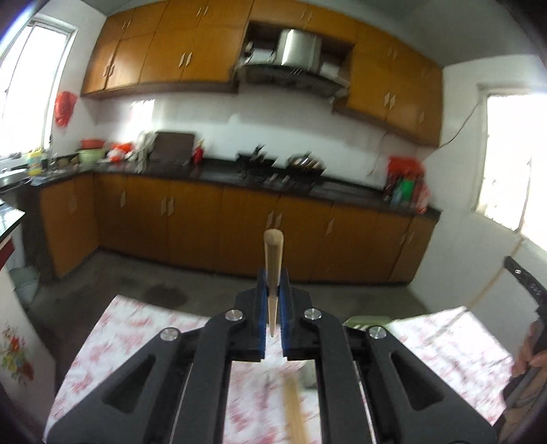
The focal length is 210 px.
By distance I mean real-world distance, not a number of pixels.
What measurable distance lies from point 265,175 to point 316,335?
1579 millimetres

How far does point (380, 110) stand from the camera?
1417 mm

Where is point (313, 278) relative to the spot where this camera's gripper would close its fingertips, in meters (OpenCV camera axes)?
(0.340, 0.419, 1.530)

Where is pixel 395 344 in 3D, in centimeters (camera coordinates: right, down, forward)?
(4.3, 4.2, 5.5)

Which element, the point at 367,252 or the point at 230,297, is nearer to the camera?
the point at 230,297

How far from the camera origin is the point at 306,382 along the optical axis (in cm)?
29.9

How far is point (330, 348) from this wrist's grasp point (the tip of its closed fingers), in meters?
0.076

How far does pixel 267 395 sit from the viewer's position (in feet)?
0.911

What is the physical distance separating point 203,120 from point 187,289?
57.79 inches

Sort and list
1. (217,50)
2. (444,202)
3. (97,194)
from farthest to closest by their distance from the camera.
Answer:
1. (444,202)
2. (97,194)
3. (217,50)

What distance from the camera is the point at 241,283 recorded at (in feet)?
5.203

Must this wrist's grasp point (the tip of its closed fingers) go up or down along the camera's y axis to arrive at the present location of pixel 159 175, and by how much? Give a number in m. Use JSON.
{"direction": "up", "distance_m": 0.365}

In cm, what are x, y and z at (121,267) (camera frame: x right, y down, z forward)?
(-124.4, 36.7, 138.0)

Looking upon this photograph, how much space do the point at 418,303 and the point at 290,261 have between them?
4.555ft

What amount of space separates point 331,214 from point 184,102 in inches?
65.58

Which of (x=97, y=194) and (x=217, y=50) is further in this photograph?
(x=97, y=194)

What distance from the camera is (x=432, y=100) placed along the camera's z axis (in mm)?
1363

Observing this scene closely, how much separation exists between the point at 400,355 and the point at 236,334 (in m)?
0.059

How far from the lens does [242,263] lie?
5.133 ft

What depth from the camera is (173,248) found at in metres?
1.486

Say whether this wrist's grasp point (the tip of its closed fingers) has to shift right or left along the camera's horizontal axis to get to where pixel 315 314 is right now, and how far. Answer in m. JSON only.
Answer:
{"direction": "right", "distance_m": 0.017}

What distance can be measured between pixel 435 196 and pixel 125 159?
3.096 meters

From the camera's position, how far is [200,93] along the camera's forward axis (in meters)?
1.613

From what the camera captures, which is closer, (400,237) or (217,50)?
(217,50)

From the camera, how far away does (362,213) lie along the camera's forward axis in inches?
58.71

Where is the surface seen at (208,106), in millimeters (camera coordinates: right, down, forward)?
(-587, -1074, 1665)

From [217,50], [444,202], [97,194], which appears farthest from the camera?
[444,202]
